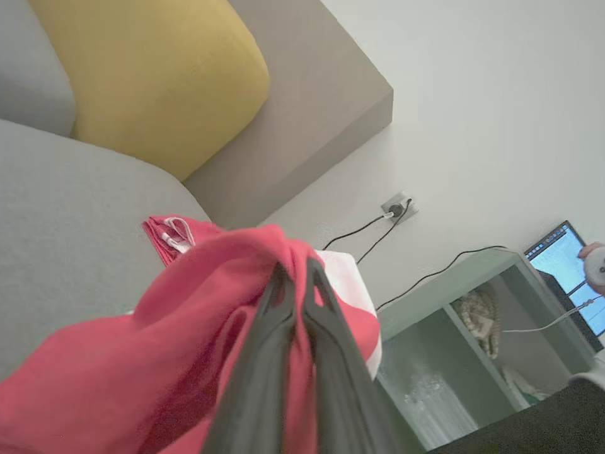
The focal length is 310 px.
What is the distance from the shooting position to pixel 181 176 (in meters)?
0.894

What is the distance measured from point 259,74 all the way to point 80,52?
1.282 ft

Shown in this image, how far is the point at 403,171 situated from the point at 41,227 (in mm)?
917

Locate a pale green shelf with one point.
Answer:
(441, 289)

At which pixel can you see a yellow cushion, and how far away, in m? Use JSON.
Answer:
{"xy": [158, 76], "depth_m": 0.624}

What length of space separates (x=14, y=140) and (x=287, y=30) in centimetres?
75.5

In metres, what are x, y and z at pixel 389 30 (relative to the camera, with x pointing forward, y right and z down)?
(1.023, 0.283, -0.642)

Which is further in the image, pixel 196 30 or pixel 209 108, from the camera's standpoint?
pixel 209 108

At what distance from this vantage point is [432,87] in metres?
0.990

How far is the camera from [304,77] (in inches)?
34.29

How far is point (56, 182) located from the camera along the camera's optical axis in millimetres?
362

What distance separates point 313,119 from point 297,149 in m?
0.093

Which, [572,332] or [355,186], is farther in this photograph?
[355,186]

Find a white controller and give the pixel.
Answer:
[602, 264]

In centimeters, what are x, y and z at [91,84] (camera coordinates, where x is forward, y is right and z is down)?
(64.3, -44.8, -30.4)

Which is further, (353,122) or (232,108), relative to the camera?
(353,122)

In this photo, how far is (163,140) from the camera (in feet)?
2.332

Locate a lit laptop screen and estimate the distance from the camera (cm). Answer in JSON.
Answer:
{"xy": [556, 261], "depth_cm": 87.4}

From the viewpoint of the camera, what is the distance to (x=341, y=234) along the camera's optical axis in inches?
40.10

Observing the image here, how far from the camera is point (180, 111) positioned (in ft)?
2.214

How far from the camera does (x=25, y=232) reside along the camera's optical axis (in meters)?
0.283
